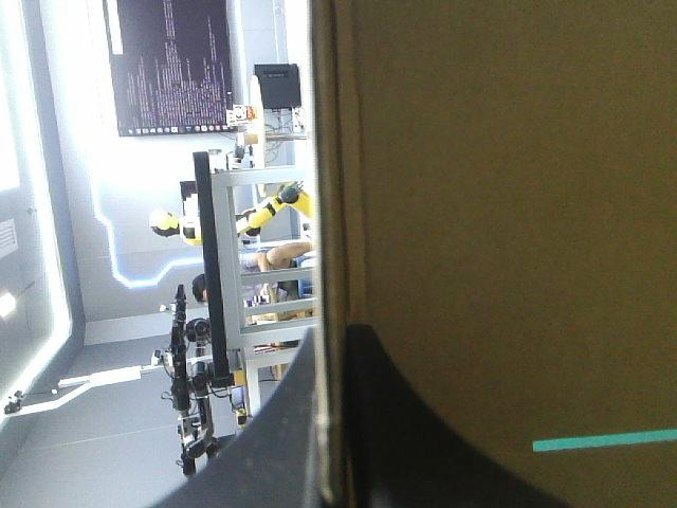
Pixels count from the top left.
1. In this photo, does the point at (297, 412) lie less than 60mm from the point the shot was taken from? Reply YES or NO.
NO
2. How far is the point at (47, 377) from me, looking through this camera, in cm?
435.6cm
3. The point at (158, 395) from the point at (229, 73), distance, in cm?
278.8cm
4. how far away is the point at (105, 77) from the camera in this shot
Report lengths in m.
4.515m
